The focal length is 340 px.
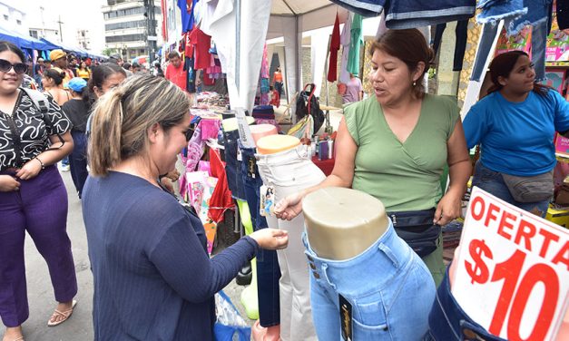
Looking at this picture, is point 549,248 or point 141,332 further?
point 141,332

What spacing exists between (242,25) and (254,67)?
31cm

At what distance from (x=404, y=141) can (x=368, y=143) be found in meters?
0.15

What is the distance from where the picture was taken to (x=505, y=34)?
12.4ft

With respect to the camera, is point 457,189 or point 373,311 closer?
point 373,311

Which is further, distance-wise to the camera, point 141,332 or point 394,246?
point 141,332

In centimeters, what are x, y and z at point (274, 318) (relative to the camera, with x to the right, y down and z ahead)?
(-6, 96, 222)

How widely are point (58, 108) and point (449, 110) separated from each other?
244 centimetres

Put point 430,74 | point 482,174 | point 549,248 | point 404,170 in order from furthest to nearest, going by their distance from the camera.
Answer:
point 430,74, point 482,174, point 404,170, point 549,248

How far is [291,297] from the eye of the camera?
79.7 inches

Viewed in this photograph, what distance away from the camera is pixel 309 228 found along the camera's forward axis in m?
0.88

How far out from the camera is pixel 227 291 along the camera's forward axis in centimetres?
298

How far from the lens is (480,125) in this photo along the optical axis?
2.43 metres

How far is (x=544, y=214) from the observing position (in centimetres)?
256

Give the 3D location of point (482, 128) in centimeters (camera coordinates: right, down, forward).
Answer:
(141, -30, 243)

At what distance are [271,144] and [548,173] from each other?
2.08 m

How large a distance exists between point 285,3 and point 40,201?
421 cm

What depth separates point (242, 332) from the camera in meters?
1.53

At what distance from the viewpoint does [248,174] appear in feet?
6.78

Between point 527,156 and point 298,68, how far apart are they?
434 centimetres

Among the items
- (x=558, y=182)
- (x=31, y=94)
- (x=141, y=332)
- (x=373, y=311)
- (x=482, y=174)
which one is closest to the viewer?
(x=373, y=311)

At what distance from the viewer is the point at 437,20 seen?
1.37m

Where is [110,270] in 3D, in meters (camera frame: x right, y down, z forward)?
(-0.56, 0.32, 1.09)
